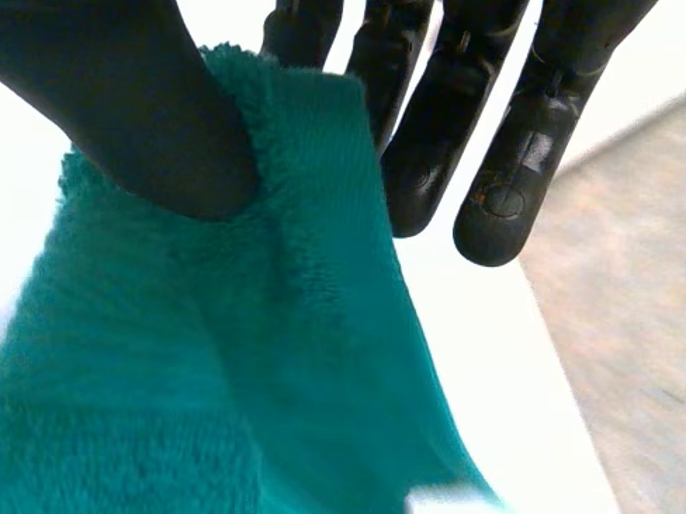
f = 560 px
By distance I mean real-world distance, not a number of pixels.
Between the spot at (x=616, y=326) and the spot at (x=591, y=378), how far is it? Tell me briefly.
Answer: Best guess: 7.0 centimeters.
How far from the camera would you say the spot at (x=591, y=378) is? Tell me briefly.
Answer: It's about 66.3 centimeters away.
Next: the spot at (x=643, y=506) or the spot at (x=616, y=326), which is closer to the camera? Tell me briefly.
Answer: The spot at (x=643, y=506) is closer.
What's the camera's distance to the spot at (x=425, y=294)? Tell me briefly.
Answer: It's about 47.2 centimeters away.
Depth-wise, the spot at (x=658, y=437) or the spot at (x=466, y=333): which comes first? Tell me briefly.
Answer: Closer: the spot at (x=466, y=333)
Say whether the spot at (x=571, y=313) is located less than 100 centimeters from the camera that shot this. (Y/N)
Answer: Y
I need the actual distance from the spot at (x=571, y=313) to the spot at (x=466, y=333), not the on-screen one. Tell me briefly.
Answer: I get 28.3 centimeters.
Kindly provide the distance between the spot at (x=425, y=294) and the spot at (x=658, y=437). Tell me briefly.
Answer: Just about 32.6 centimeters.
